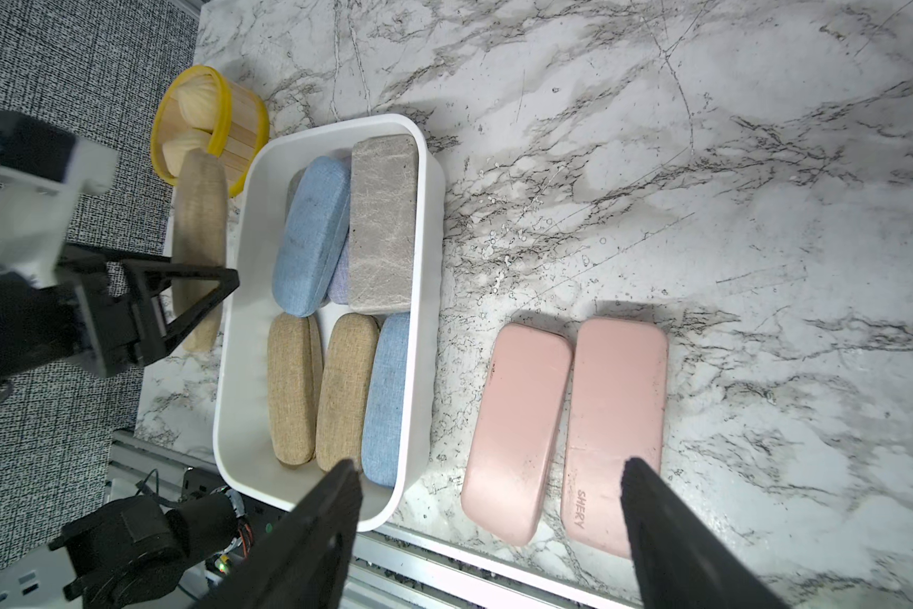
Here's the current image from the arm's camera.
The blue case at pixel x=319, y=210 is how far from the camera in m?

0.359 meters

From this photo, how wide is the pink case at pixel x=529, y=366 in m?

0.070 meters

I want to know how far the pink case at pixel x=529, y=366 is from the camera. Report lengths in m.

0.308 meters

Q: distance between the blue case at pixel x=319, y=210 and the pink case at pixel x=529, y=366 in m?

0.254 meters

